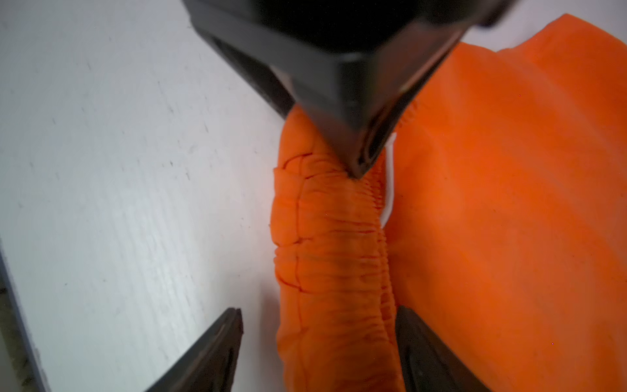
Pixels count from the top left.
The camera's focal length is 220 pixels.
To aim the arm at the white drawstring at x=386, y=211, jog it 4.4 centimetres to the right and 1.9 centimetres up.
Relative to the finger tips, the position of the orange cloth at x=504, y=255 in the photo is higher.
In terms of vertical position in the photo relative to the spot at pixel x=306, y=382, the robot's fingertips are further up.
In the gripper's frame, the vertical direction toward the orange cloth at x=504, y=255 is down.
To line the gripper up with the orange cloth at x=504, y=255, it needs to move 14.1 centimetres to the right.
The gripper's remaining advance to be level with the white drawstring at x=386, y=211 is 5.4 centimetres.
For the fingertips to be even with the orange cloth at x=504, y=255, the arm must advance 6.6 centimetres.
